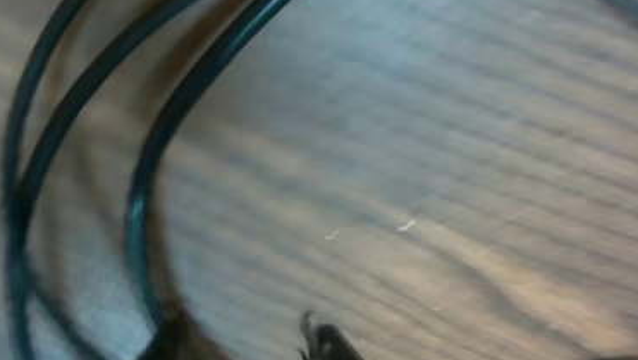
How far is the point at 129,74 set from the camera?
0.413 feet

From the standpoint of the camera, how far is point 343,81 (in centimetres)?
13.7

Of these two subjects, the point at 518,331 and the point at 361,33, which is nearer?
the point at 361,33

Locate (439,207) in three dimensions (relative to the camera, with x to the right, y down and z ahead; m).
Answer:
(0.031, 0.007, 0.151)

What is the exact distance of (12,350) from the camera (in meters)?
0.139

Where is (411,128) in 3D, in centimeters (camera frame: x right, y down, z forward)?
(2.3, -1.3, 14.3)

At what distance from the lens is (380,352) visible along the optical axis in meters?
0.160

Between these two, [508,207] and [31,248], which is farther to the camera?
[508,207]

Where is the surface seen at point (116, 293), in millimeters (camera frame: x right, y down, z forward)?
(-52, 29, 140)

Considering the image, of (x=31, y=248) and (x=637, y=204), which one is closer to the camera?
(x=31, y=248)

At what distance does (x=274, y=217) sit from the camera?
0.469 feet

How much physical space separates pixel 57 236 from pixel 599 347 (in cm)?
15.5

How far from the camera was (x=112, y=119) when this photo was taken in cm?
12.8

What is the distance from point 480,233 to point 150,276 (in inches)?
3.46

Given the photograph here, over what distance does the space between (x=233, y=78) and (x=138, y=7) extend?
27 millimetres

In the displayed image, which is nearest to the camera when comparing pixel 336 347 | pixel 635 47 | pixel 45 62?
pixel 336 347

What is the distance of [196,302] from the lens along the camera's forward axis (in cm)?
14.5

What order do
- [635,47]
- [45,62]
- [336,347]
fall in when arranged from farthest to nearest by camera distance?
[635,47] > [45,62] > [336,347]

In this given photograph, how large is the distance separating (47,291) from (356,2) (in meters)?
0.105

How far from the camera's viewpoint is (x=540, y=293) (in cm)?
16.5

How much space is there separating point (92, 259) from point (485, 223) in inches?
4.07

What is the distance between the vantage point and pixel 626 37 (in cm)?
14.8

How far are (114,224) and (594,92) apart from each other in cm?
12.7
